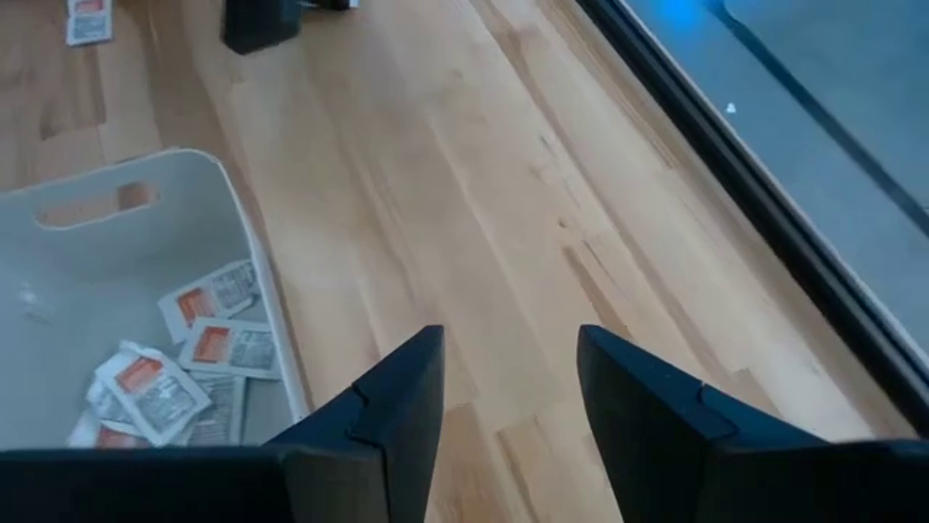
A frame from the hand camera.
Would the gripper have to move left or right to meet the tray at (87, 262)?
left
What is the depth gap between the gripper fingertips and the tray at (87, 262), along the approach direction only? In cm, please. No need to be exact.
16
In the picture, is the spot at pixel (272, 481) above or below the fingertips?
below
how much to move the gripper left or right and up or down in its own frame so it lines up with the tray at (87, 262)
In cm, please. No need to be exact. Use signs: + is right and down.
-24, 4
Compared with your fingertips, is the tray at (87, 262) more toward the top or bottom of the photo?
top
